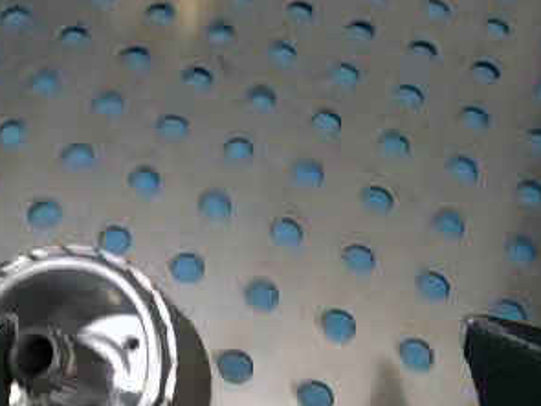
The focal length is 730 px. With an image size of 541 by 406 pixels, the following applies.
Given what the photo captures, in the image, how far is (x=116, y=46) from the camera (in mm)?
158

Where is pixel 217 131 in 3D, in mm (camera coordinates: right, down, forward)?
(-11, -14, 150)

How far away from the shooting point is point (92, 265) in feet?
0.348

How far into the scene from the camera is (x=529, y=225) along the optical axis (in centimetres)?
15.2

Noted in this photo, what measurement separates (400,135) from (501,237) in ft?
0.096

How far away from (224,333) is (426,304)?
0.038m

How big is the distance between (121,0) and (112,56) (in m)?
0.017

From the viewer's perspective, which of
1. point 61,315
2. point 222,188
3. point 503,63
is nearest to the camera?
point 61,315

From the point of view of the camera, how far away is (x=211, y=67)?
15.9 centimetres

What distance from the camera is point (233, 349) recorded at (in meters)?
0.124

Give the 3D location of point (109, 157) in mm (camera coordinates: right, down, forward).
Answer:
(-32, -9, 141)

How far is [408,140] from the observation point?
157 mm

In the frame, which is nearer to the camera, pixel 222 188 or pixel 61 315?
pixel 61 315

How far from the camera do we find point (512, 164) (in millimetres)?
159

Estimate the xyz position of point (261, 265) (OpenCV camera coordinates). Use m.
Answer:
(-0.002, 0.012, 0.134)

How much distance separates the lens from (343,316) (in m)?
0.132

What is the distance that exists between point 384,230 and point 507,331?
47 millimetres

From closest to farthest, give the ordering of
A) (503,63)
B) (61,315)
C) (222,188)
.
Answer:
(61,315) < (222,188) < (503,63)

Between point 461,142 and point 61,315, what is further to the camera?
point 461,142

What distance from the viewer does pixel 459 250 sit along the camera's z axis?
0.145 meters

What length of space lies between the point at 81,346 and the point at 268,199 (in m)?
0.054

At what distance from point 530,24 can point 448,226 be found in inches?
2.59
